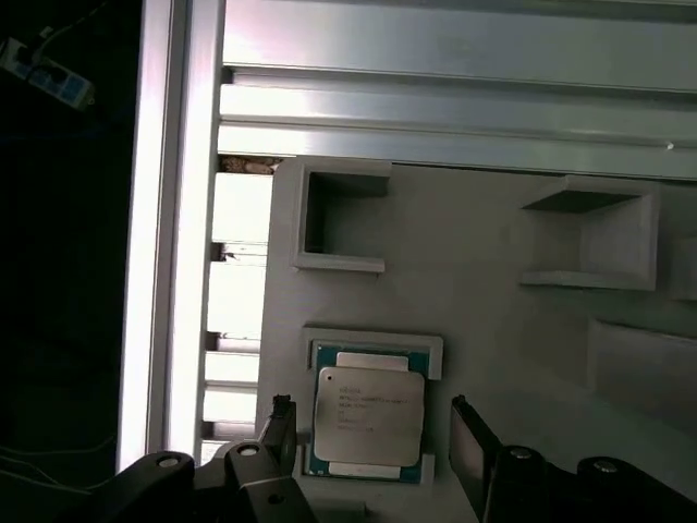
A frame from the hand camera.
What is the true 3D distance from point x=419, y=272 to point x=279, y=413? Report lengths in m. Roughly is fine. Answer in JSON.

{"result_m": 0.09}

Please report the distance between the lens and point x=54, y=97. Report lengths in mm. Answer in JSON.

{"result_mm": 1006}

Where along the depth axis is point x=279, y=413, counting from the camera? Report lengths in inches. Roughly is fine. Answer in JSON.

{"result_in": 5}

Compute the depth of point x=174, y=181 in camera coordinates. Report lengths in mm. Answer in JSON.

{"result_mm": 195}

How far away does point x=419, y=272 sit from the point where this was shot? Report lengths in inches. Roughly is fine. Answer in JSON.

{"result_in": 7}

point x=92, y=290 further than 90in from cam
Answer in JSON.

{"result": false}

